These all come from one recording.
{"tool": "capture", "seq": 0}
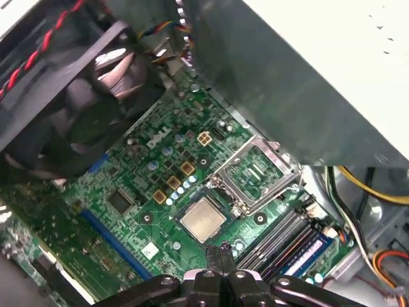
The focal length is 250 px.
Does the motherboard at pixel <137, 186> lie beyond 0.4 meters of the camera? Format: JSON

{"value": false}

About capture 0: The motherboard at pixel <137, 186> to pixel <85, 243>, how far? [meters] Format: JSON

{"value_m": 0.065}

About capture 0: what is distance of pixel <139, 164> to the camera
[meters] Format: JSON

{"value_m": 0.241}

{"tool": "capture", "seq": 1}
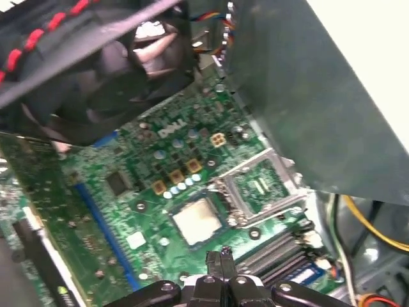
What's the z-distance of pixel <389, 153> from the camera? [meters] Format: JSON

{"value_m": 0.101}

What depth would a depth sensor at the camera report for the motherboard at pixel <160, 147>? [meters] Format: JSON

{"value_m": 0.235}

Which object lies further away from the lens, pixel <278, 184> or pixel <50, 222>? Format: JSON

{"value": "pixel <278, 184>"}

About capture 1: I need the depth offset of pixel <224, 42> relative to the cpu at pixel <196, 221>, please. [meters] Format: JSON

{"value_m": -0.032}

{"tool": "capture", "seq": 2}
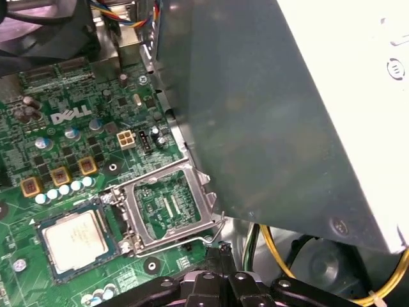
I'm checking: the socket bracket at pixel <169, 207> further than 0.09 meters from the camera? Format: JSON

{"value": true}

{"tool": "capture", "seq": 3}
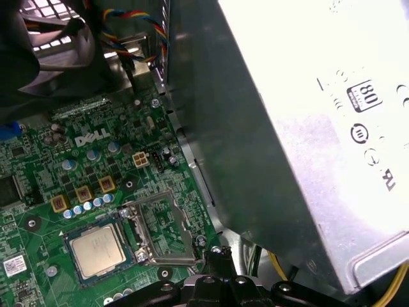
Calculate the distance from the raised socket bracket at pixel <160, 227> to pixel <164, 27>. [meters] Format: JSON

{"value_m": 0.143}

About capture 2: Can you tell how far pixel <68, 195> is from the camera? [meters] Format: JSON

{"value_m": 0.171}

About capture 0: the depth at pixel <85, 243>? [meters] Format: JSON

{"value_m": 0.201}

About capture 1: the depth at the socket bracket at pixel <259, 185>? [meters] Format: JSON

{"value_m": 0.233}

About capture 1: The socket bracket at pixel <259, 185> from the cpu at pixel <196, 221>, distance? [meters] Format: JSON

{"value_m": 0.065}

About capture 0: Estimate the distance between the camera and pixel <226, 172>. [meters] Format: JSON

{"value_m": 0.238}

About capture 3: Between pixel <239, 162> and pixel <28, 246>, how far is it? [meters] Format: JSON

{"value_m": 0.173}

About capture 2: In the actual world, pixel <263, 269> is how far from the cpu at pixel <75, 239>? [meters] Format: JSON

{"value_m": 0.145}

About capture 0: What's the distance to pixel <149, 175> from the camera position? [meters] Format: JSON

{"value_m": 0.241}

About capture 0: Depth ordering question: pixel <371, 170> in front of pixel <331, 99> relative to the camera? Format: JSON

{"value": false}

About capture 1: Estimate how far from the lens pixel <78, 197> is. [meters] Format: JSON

{"value_m": 0.214}

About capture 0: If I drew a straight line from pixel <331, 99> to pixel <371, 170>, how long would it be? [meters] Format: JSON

{"value_m": 0.179}

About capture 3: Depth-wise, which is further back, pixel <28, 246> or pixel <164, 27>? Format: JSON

{"value": "pixel <28, 246>"}

